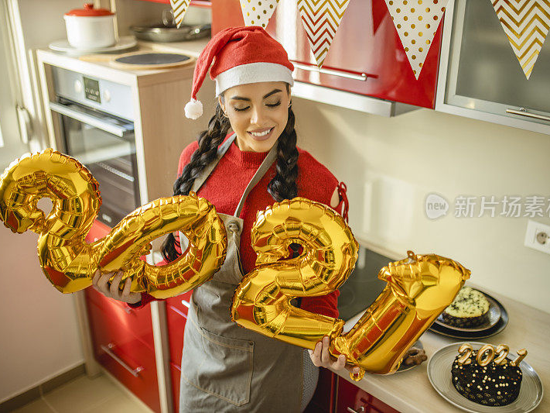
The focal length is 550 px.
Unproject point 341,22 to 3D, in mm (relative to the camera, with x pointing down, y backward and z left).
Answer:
(-442, -1320, -160)

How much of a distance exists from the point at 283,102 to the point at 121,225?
1.38ft

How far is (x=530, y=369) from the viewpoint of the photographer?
1.32 m

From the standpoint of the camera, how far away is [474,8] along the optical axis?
3.62ft

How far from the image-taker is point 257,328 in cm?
105

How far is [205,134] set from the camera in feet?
4.63

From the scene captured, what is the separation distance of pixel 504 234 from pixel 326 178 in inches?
25.3

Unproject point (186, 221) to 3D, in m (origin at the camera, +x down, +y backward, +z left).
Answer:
(0.03, -1.03, 0.16)

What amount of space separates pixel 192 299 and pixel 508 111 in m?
0.90

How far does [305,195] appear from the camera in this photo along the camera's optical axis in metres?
1.28

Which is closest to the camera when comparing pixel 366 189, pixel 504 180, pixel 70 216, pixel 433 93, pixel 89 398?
pixel 70 216

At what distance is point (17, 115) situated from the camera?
2.19 metres

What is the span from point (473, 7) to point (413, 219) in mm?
843

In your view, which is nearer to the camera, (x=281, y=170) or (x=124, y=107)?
(x=281, y=170)

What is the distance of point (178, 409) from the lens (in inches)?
85.5

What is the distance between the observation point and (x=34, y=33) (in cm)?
202

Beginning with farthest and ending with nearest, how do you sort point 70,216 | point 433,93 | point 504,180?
point 504,180 → point 433,93 → point 70,216

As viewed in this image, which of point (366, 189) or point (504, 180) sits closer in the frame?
point (504, 180)

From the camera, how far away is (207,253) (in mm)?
1059

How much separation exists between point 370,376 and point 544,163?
734 mm

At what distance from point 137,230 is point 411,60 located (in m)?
0.68

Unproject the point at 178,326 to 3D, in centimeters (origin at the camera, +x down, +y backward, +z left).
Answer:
(42, -194, 34)

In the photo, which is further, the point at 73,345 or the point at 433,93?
the point at 73,345
